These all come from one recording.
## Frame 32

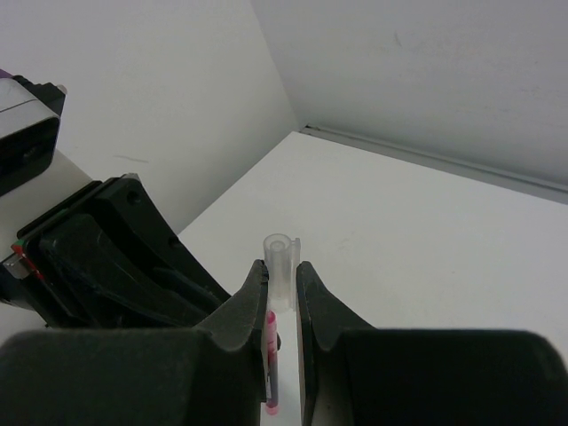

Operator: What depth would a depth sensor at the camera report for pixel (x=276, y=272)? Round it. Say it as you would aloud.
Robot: Fifteen centimetres
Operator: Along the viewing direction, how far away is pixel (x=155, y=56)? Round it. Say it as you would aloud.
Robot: Seventy-one centimetres
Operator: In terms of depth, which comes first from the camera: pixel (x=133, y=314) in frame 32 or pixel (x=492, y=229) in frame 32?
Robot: Pixel (x=133, y=314) in frame 32
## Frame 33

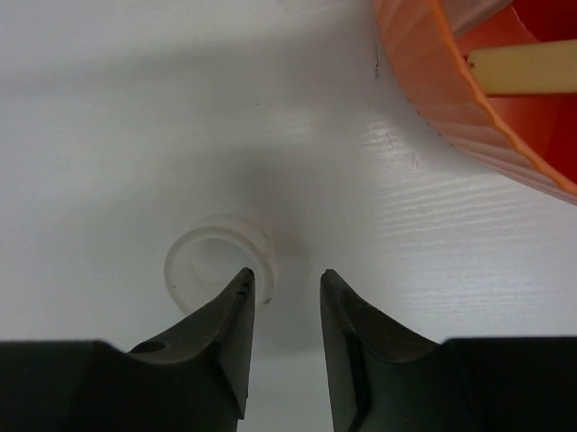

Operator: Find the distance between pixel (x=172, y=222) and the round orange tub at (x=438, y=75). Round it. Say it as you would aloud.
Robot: Fourteen centimetres
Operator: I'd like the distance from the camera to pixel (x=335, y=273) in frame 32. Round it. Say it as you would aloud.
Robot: Fifty-seven centimetres
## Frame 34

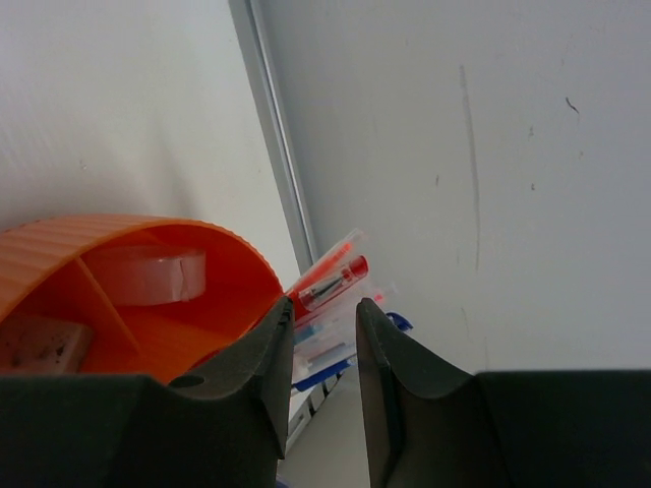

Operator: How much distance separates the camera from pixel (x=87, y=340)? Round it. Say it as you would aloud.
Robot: Fourteen centimetres
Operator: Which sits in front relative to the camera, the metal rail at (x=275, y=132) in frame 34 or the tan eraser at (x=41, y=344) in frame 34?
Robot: The tan eraser
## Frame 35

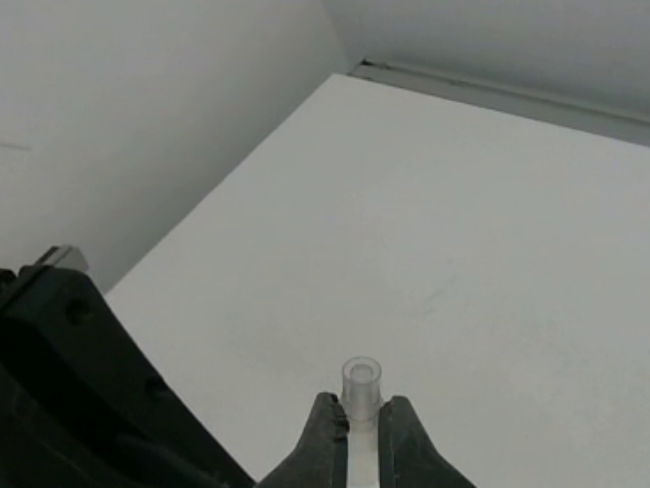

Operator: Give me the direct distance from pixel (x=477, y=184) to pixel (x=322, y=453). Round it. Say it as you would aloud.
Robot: Fifty-seven centimetres
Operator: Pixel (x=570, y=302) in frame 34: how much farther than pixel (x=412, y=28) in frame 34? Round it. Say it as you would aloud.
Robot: Five centimetres
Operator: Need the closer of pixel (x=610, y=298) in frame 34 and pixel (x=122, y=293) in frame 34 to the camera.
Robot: Pixel (x=122, y=293) in frame 34
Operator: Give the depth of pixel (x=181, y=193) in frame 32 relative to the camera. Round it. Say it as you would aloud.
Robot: Eighty-six centimetres
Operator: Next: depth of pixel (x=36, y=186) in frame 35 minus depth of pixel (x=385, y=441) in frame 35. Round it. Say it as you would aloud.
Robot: Sixty-eight centimetres
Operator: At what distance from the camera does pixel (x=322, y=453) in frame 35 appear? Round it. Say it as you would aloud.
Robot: Eleven centimetres
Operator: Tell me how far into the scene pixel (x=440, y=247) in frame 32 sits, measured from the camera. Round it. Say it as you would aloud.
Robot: Fifty-three centimetres
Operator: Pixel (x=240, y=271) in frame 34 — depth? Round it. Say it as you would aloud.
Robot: Twenty centimetres
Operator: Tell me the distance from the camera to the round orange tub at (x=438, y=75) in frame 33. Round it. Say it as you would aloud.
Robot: Eight centimetres
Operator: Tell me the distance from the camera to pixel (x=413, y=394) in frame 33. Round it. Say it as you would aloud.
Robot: Four centimetres
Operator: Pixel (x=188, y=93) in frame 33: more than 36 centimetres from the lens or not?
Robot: Nope
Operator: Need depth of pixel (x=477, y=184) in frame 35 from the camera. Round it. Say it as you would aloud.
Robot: Sixty-five centimetres
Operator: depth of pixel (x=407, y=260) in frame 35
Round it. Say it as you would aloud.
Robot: Sixty-two centimetres
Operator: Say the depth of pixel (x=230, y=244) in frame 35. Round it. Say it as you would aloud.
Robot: Seventy-five centimetres
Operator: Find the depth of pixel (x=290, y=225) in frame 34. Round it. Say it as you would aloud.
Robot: Thirty-eight centimetres
